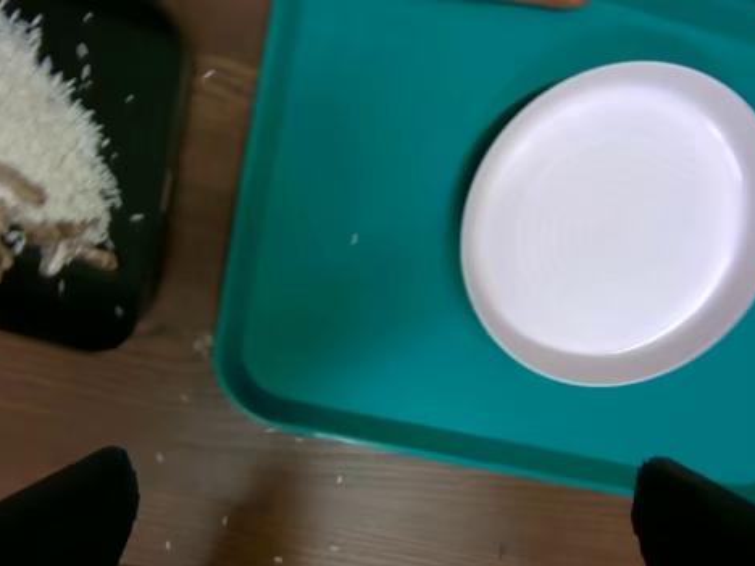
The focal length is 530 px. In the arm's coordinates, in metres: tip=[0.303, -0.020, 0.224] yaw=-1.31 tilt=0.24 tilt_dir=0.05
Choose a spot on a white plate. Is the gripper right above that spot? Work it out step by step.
White plate: pixel (623, 226)
Going straight down, the gripper lands at: (366, 263)
Gap right in the image: about 0.155 m
Gap up in the image: about 0.024 m
Image right, in the arm's axes = (cos(yaw), sin(yaw)) = (cos(-1.31), sin(-1.31)) = (0.258, -0.966)
Image up, in the arm's axes = (-sin(yaw), cos(yaw)) = (0.966, 0.258)
Move = gap right * image right + gap up * image up = 0.155 * (0.258, -0.966) + 0.024 * (0.966, 0.258) = (0.063, -0.144) m
Target = tip + move = (0.303, -0.020) + (0.063, -0.144) = (0.366, -0.164) m
Length of the move = sqrt(0.063^2 + (-0.144)^2) = 0.157 m
Lined up (within 0.02 m)? 0.157 >= 0.02, so no
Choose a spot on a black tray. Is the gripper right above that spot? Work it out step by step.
Black tray: pixel (83, 316)
Going straight down, the gripper lands at: (366, 263)
Gap right in the image: about -0.173 m
Gap up in the image: about -0.033 m
Image right, in the arm's axes = (cos(yaw), sin(yaw)) = (cos(-1.31), sin(-1.31)) = (0.258, -0.966)
Image up, in the arm's axes = (-sin(yaw), cos(yaw)) = (0.966, 0.258)
Move = gap right * image right + gap up * image up = -0.173 * (0.258, -0.966) + (-0.033) * (0.966, 0.258) = (-0.077, 0.159) m
Target = tip + move = (0.303, -0.020) + (-0.077, 0.159) = (0.226, 0.139) m
Length of the move = sqrt((-0.077)^2 + 0.159^2) = 0.177 m
Lined up (within 0.02 m)? 0.177 >= 0.02, so no
